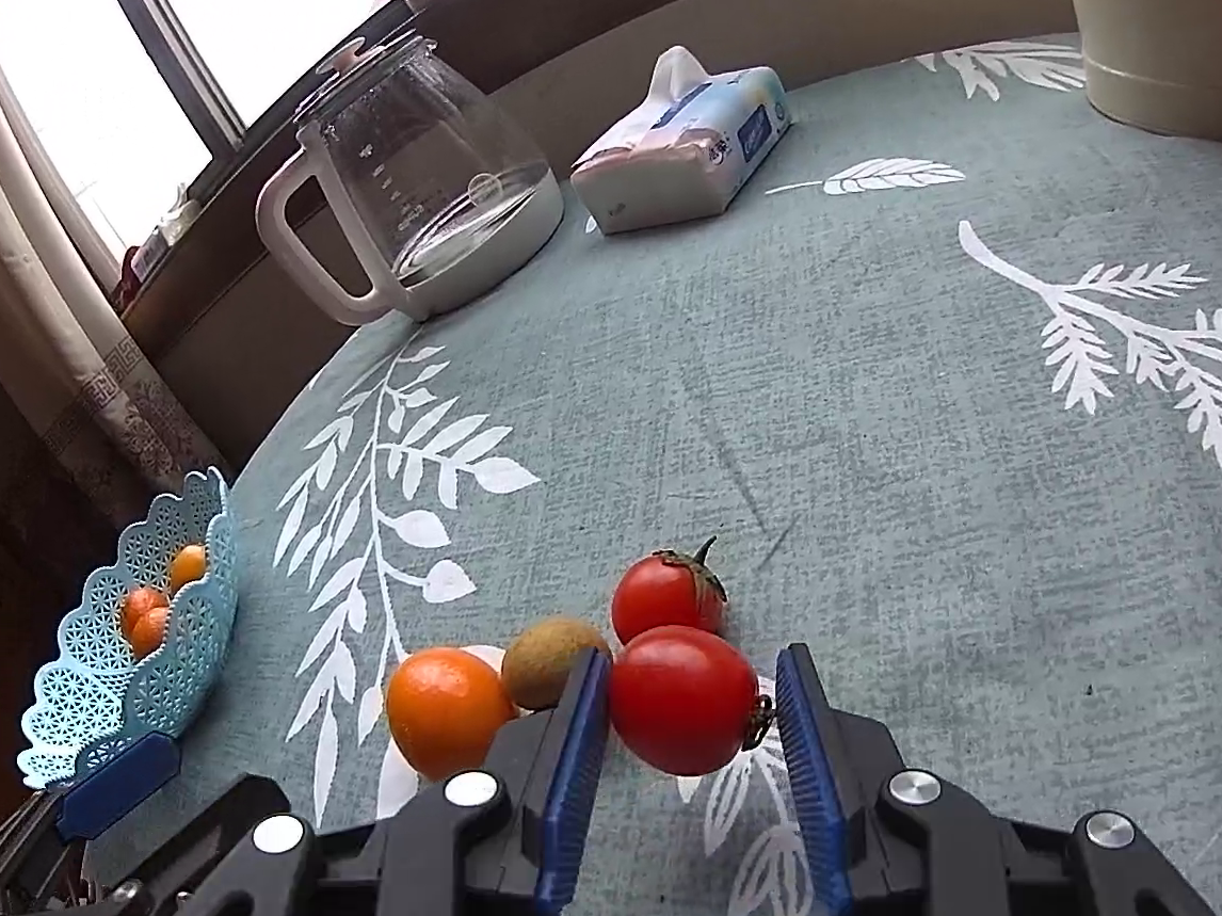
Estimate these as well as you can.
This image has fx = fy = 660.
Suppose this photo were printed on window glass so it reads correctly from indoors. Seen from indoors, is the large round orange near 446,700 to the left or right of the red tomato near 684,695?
Left.

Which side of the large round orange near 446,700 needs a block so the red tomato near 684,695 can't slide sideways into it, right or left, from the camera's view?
Right.

